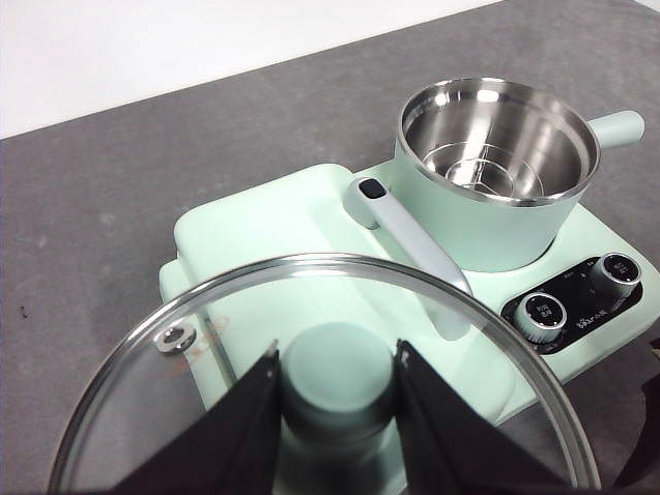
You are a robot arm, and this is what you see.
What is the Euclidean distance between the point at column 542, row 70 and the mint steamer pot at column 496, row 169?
I'd say 359 mm.
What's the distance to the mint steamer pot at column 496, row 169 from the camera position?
Close to 439 mm.
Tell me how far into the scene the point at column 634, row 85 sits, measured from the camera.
It's roughly 675 mm from the lens.
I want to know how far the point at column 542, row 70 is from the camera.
Roughly 698 mm from the viewpoint.
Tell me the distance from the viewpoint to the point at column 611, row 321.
About 366 mm from the camera.
